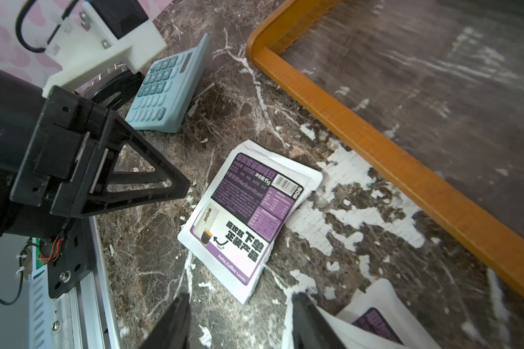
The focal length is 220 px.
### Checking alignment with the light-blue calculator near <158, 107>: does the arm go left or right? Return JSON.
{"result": "left"}

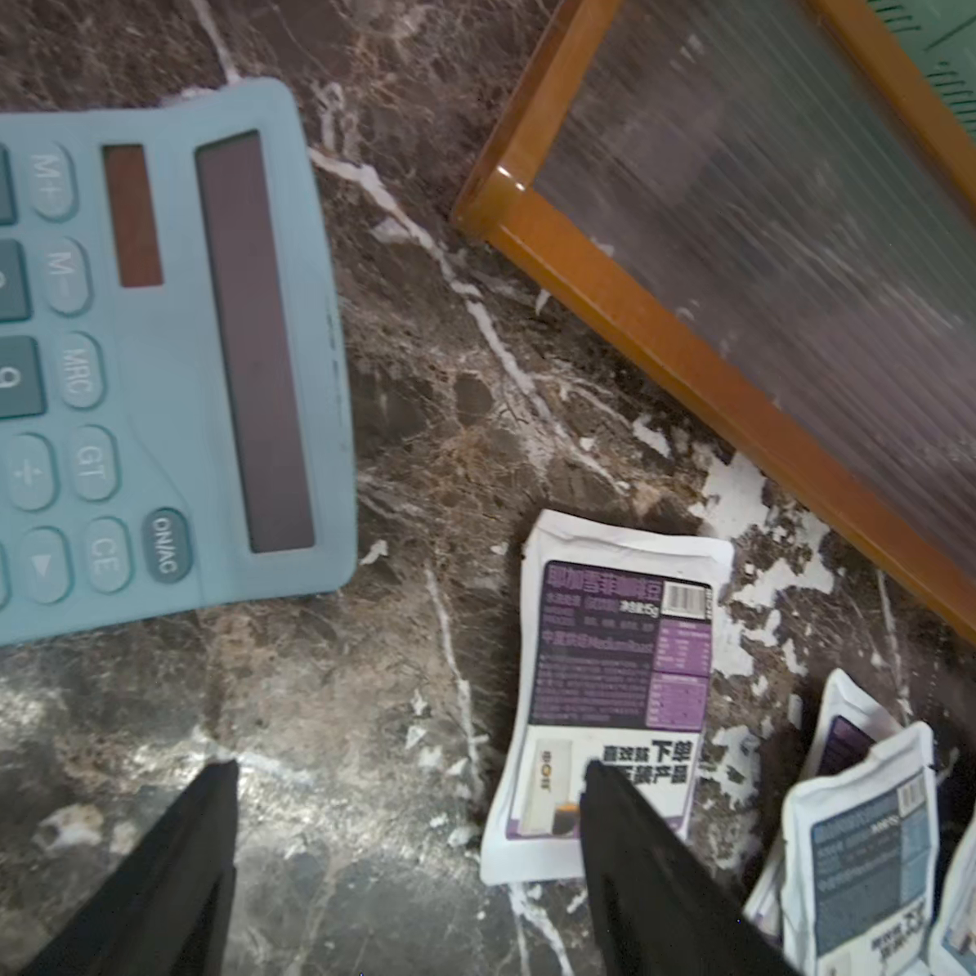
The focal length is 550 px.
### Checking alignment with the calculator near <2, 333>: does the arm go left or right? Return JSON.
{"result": "left"}

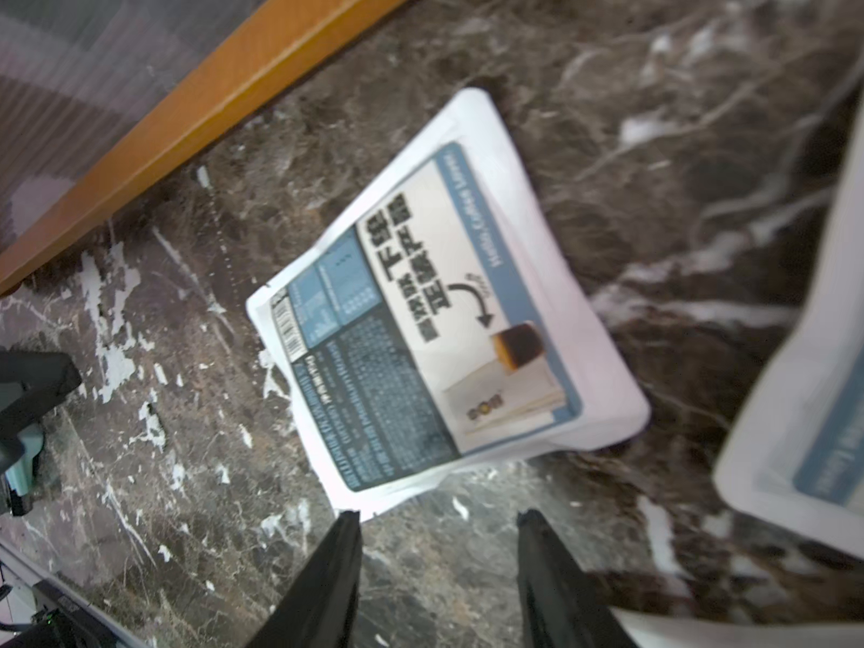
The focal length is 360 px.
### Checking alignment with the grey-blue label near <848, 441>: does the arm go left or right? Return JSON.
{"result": "right"}

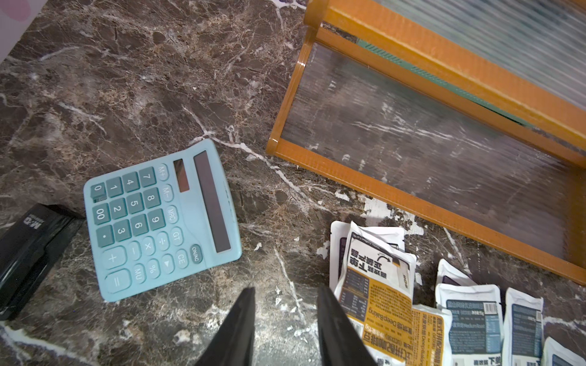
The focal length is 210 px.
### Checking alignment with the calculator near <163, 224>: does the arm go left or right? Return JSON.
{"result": "left"}

